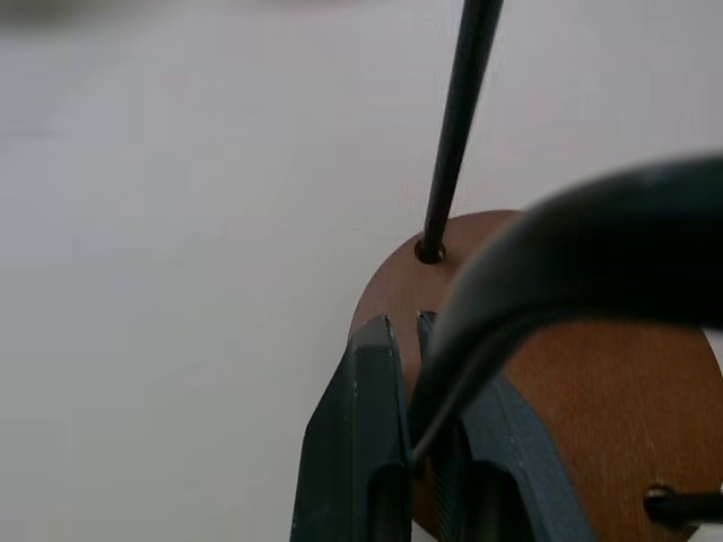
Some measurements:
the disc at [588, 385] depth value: 10.6 centimetres.
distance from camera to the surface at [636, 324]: 11.2 centimetres.
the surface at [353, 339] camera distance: 8.3 centimetres.
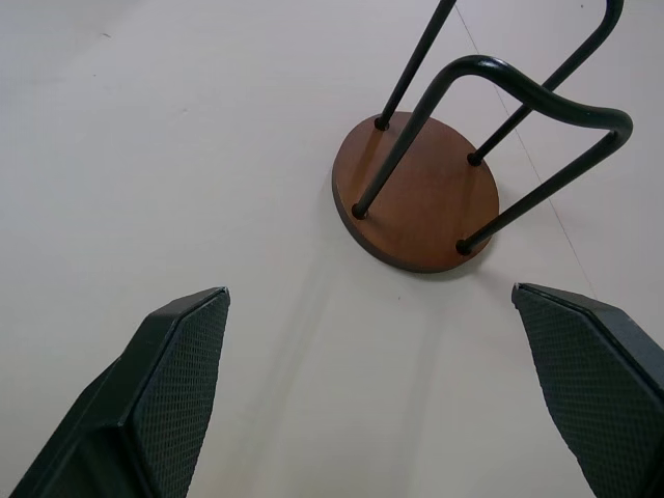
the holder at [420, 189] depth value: 24.1 centimetres.
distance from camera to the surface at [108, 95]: 21.9 centimetres.
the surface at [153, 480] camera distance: 6.2 centimetres.
